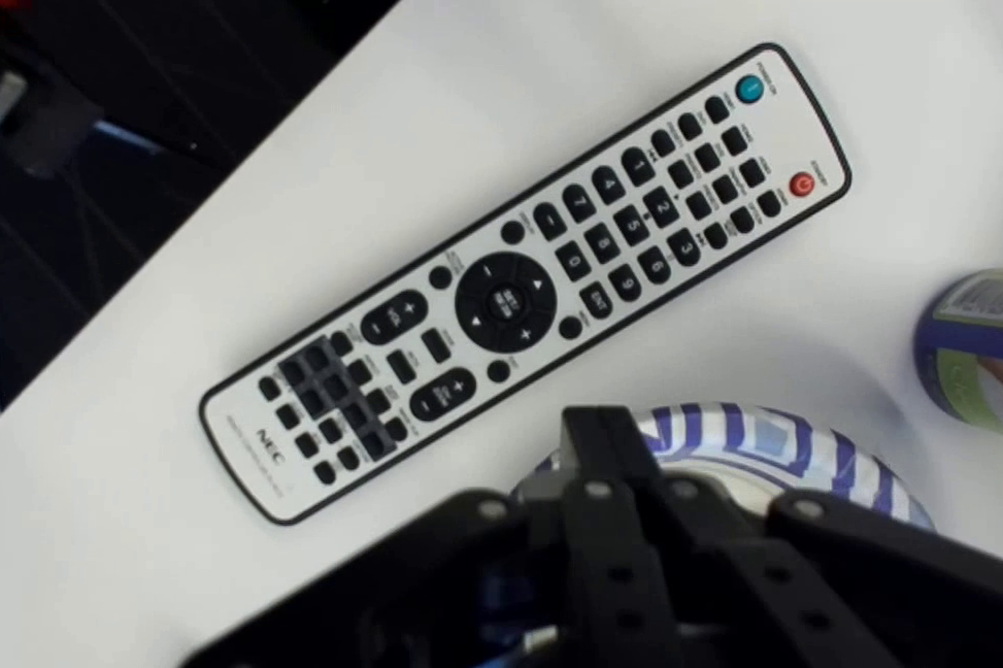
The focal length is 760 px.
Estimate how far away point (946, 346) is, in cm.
22.9
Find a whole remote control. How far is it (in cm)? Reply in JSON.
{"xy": [723, 168], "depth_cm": 22.1}
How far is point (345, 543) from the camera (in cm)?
25.8
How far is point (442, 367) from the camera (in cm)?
23.2
